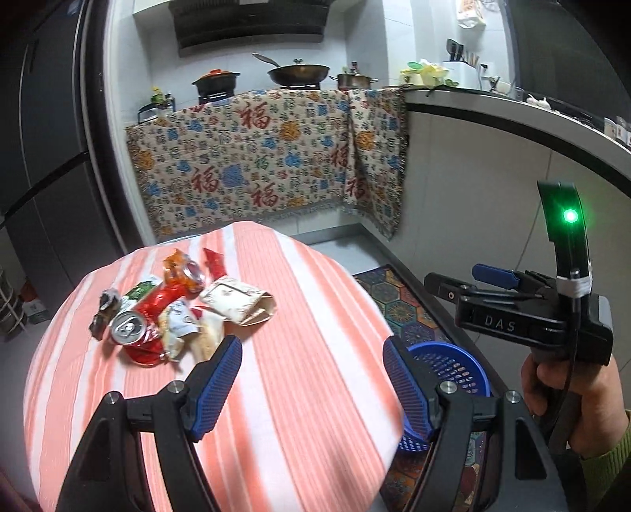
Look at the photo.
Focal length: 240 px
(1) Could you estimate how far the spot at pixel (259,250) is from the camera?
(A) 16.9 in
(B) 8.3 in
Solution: (A) 16.9 in
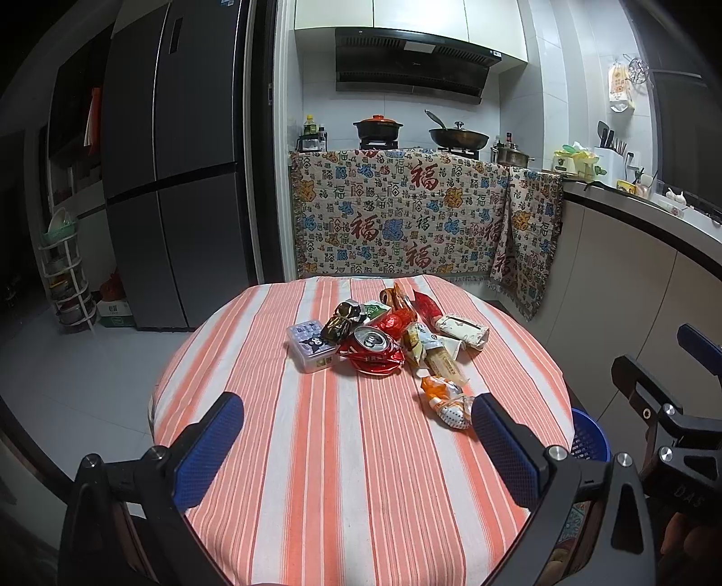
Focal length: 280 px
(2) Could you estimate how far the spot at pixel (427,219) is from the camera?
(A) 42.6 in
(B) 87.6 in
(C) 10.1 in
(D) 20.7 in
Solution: (A) 42.6 in
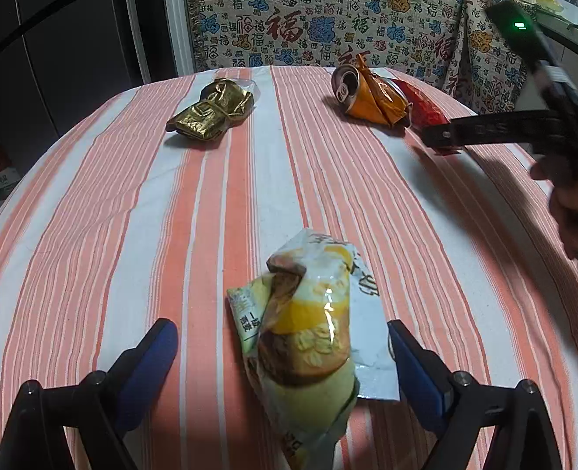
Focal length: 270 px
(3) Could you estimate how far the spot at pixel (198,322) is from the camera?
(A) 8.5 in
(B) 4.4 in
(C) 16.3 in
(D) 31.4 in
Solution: (B) 4.4 in
